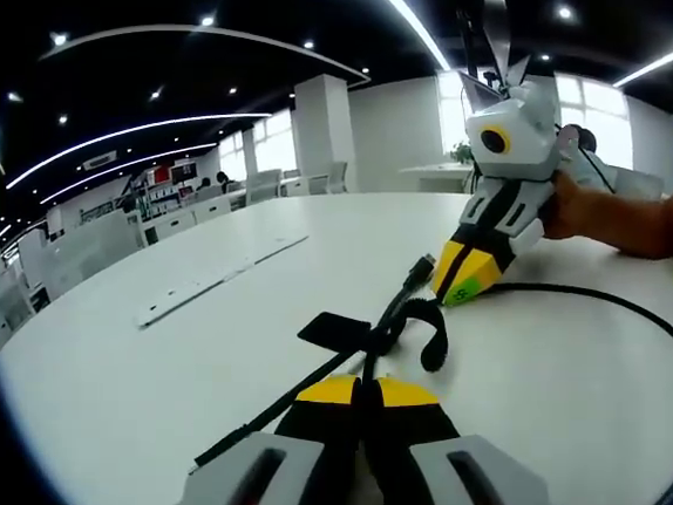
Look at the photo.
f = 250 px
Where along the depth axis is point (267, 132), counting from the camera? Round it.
about 218 inches
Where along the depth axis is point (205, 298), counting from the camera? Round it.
about 10 inches
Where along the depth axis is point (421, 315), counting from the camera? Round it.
about 5 inches
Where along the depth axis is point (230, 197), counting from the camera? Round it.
about 95 inches
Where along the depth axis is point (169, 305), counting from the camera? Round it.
about 9 inches
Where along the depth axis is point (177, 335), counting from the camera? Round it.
about 7 inches
